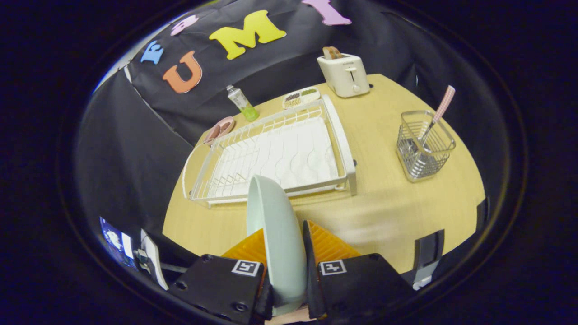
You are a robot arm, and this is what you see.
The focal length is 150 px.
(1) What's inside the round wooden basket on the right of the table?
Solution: It's a wire basket, holding utensils.
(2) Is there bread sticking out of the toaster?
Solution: Yes, some bread is poking out of the top.
(3) For the spot at (219, 129) and the cream toaster at (344, 73), which is farther from the camera?
Solution: spot at (219, 129)
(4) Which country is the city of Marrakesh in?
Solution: Morocco.
(5) whats closer to the camera the light wooden table at (384, 216) or point (304, 146)
Solution: light wooden table at (384, 216)
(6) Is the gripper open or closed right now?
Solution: Closed on a pale dish.
(7) Tell me the distance from the viewpoint to point (199, 205). Use centimeters. Digits only.
Solution: 39.9
(8) How far away does the smooth pale-green plate at (276, 235) sit from the point where this was shot (centimeters)? Digits only.
Solution: 8.3
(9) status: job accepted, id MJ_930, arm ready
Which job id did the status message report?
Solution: The job id reported is MJ_930.
